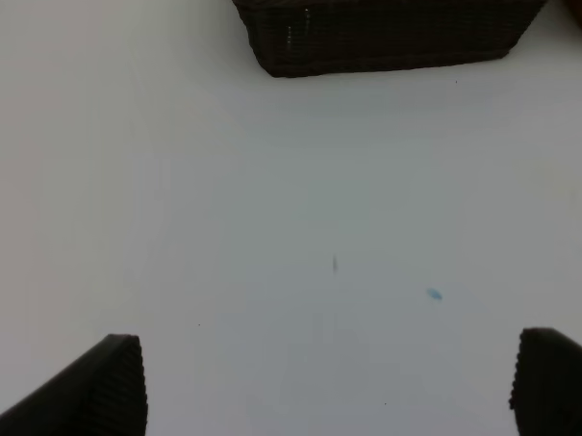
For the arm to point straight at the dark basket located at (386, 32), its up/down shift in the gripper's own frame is 19 millimetres up.
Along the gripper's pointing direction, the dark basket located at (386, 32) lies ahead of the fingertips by 411 millimetres.
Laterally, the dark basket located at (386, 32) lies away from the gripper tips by 61 millimetres right.
